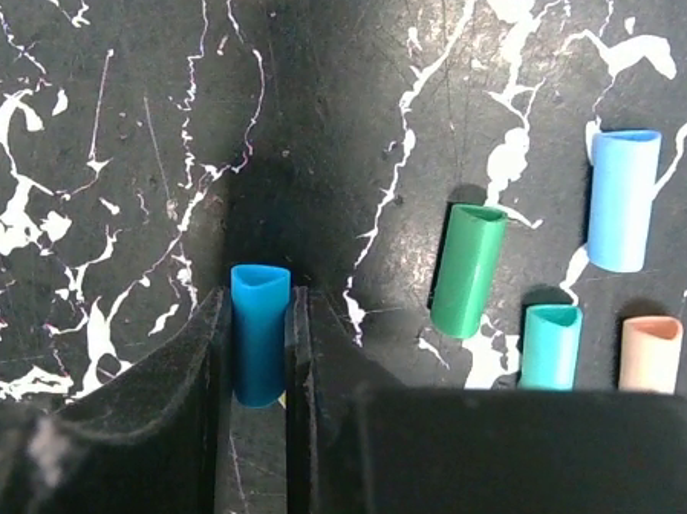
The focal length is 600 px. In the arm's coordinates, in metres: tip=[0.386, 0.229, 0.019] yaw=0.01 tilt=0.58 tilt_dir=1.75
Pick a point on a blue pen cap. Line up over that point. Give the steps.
Blue pen cap: at (259, 337)
Going straight down, the gripper lands at: (265, 298)
Offset right in the picture ≈ 0.002 m
Offset up in the picture ≈ 0.000 m
Picture right, in the arm's axes = (cos(yaw), sin(yaw)) = (cos(0.01), sin(0.01)) = (1.000, 0.010)
Picture up, in the arm's axes = (-sin(yaw), cos(yaw)) = (-0.010, 1.000)
Move = offset right * picture right + offset up * picture up = 0.002 * (1.000, 0.010) + 0.000 * (-0.010, 1.000) = (0.002, 0.000) m
New position = tip + move = (0.386, 0.229) + (0.002, 0.000) = (0.388, 0.229) m
Distance to move = sqrt(0.002^2 + 0.000^2) = 0.002 m
Lined up before moving (within 0.02 m)? 0.002 < 0.02, so yes
